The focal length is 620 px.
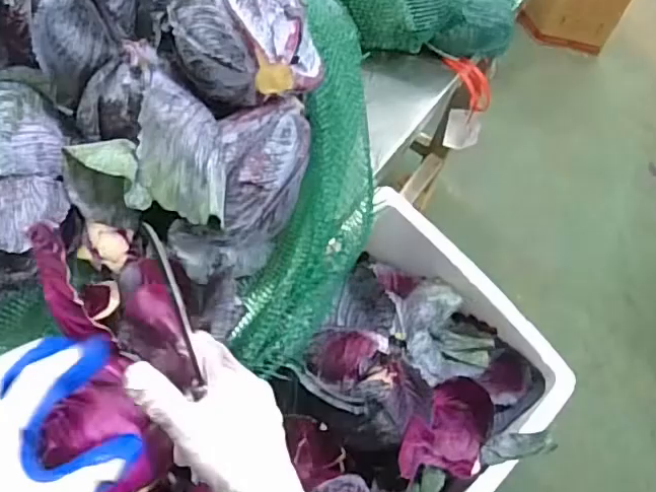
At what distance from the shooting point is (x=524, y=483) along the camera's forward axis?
1.416 m

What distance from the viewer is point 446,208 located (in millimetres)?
1801

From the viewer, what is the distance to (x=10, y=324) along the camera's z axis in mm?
457

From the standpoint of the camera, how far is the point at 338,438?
0.729m

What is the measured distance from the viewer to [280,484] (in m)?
0.355

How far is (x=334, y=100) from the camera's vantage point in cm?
55.2

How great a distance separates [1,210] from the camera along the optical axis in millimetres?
416

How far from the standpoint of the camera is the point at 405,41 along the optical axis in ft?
2.434

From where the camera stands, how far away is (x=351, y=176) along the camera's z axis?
56.7 cm

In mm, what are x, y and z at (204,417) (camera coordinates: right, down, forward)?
(-71, 99, 347)
